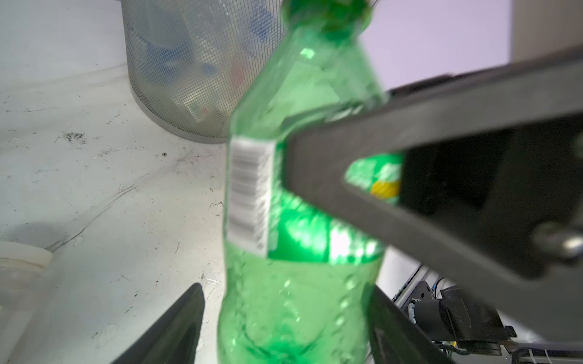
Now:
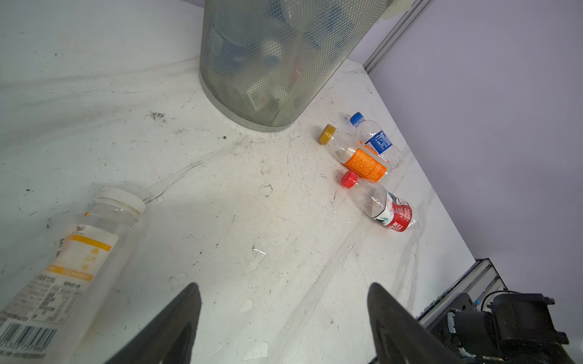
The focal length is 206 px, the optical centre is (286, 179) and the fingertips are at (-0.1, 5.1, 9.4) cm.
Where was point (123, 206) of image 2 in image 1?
[12, 262]
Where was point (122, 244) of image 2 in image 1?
[18, 306]
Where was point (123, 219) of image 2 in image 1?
[13, 279]
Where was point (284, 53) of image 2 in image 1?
[220, 59]
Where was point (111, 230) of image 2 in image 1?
out of view
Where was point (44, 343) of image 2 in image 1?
out of view
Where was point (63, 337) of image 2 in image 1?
out of view
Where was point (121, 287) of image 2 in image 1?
[24, 360]
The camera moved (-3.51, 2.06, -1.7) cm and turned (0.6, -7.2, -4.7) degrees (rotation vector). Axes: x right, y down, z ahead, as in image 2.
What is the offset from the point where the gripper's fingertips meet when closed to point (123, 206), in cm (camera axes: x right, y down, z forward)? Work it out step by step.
In image 1: (12, 262)
Lens distortion: small
Without the rotation = (12, 262) rotated by (-0.6, 7.2, 4.7) degrees = (68, 234)
Parallax in x = 68 - 123 = -55 px
Pixels from centre = 68 - 286 = -218 px
Depth = (focal length * move right - pixels from centre * move ahead) / parallax = (206 * (-3.51) - (-218) * (-1.7)) / (-55) = (-723.06 - 370.6) / (-55) = -1093.66 / (-55) = 19.9 cm
Right of the camera ~ -15.8 cm
Down from the camera ~ 2.4 cm
Offset = (right, down, depth) - fingertips = (-15.8, 2.4, 19.9) - (-0.1, 5.1, 9.4) = (-15.7, -2.7, 10.5) cm
If I closed now, would that point be between the fingertips? no
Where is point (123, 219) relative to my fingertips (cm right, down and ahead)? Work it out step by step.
In image 1: (13, 279)
Lens distortion: small
Without the rotation = (13, 279) rotated by (-0.6, 7.2, 4.7) degrees = (68, 249)
Parallax in x = 68 - 123 = -55 px
Pixels from centre = 68 - 286 = -218 px
Depth = (focal length * move right - pixels from centre * move ahead) / parallax = (206 * (-3.51) - (-218) * (-1.7)) / (-55) = (-723.06 - 370.6) / (-55) = -1093.66 / (-55) = 19.9 cm
Right of the camera = (x - centre x) * depth / focal length = (123 - 286) * 19.9 / 206 = -15.7 cm
Down from the camera = (y - centre y) * depth / focal length = (219 - 179) * 19.9 / 206 = 3.9 cm
Offset = (right, down, depth) - fingertips = (-15.7, 3.9, 19.9) - (-0.1, 5.1, 9.4) = (-15.6, -1.2, 10.5) cm
If I closed now, would that point be between the fingertips? no
